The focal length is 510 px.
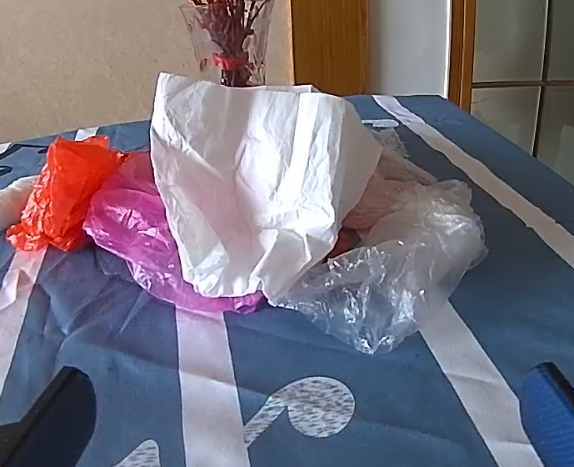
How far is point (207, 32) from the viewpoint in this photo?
657mm

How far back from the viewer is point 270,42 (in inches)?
39.34

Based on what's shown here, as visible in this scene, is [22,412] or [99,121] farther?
[99,121]

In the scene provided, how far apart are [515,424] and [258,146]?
204 mm

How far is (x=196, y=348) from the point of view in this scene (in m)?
0.273

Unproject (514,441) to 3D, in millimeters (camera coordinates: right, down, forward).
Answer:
(103, 95, 204)

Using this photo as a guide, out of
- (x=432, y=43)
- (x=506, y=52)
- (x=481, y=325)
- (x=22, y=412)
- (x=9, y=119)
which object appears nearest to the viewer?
(x=22, y=412)

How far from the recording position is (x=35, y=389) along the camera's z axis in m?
0.246

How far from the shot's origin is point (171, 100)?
280 mm

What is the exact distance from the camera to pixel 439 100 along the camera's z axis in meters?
0.663

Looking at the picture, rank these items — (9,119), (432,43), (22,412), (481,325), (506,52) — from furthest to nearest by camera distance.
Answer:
(506,52), (432,43), (9,119), (481,325), (22,412)

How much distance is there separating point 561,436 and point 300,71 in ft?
3.305

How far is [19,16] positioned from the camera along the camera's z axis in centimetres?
86.2

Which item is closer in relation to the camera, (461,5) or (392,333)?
(392,333)

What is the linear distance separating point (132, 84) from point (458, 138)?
706 mm

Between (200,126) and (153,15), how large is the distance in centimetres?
76.8

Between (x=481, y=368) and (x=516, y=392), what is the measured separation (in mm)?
24

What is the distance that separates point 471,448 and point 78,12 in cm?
99.8

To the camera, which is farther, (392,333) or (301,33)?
(301,33)

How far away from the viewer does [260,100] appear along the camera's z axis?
294 mm

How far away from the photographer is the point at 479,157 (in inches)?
19.16

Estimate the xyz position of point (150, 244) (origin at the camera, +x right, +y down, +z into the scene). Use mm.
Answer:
(-80, 7, 291)

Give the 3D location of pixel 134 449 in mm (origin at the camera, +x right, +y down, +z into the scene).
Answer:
(-71, 98, 214)
